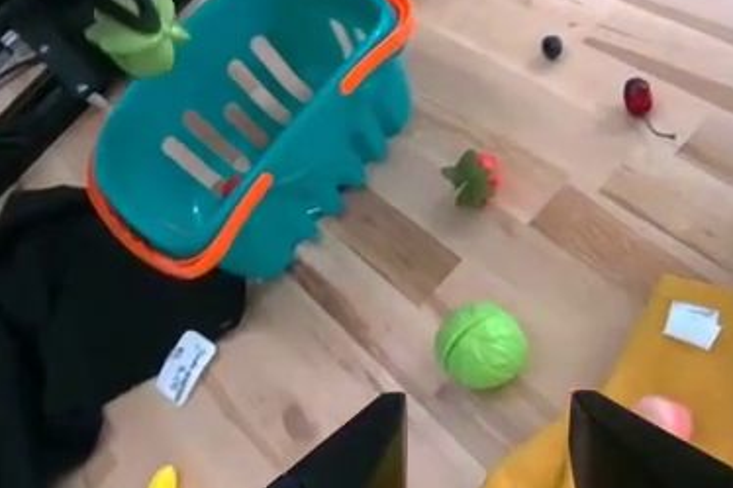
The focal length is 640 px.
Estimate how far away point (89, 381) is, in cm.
46.9
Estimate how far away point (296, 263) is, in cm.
46.9
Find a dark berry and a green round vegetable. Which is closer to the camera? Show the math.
Dark berry: pixel (551, 44), depth ≈ 45.8 cm
Green round vegetable: pixel (483, 340), depth ≈ 35.3 cm
Comparison: 35.3 < 45.8
Closer: green round vegetable
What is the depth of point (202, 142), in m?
0.503
